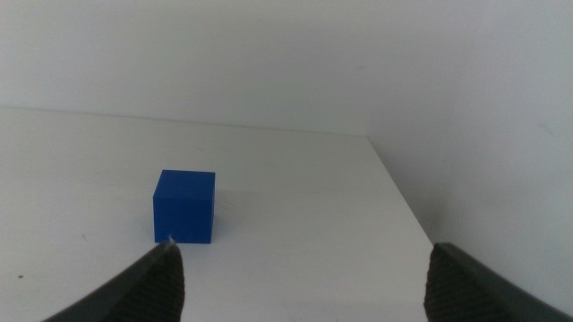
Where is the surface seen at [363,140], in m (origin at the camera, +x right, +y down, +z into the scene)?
(0.139, -0.037, 0.672)

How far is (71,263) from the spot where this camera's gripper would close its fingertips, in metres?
0.29

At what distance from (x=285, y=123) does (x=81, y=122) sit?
0.31m

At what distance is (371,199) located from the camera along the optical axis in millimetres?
498

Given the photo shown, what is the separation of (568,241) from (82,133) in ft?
1.99

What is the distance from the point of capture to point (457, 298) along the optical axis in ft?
0.33

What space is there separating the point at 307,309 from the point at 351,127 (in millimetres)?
390

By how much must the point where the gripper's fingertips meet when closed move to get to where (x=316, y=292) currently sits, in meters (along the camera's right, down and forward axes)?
(0.023, 0.078, 0.226)

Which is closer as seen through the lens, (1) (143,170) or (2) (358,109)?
(1) (143,170)

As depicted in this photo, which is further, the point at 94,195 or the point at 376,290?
the point at 94,195

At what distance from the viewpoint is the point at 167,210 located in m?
0.36

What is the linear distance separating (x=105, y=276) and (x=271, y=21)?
1.343 feet

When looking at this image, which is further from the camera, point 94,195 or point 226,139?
point 226,139

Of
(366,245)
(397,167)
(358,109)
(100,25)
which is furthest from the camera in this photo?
(397,167)

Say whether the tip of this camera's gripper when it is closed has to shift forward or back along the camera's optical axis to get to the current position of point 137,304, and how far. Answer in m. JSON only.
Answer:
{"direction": "back", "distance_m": 0.032}

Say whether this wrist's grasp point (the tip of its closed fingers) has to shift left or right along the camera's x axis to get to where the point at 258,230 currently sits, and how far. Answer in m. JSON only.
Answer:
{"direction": "left", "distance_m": 0.030}

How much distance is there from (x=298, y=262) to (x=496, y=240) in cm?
30.5

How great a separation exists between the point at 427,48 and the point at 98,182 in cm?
49.2

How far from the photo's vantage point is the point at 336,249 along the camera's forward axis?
15.75 inches

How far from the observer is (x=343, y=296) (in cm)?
34.4

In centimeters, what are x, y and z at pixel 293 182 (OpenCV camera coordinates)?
(1.6, 2.4, 51.5)

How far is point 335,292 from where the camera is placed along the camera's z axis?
34.7cm

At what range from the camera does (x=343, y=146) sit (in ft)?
2.11

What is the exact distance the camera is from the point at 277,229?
1.377 feet

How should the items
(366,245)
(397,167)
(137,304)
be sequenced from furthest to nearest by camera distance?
(397,167)
(366,245)
(137,304)

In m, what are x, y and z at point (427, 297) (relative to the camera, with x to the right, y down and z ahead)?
(0.043, 0.039, 0.119)

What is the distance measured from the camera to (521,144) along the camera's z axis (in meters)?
0.50
